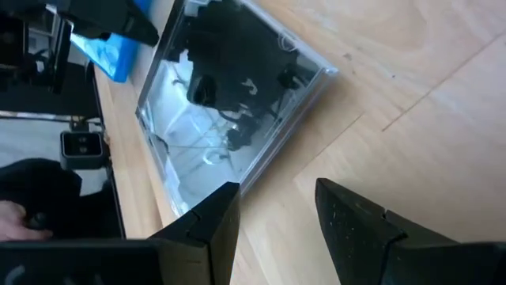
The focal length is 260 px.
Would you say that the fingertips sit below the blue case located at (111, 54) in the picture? yes
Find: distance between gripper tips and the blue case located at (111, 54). 272 millimetres
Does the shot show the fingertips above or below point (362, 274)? above
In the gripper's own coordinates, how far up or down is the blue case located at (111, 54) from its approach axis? 49 millimetres up
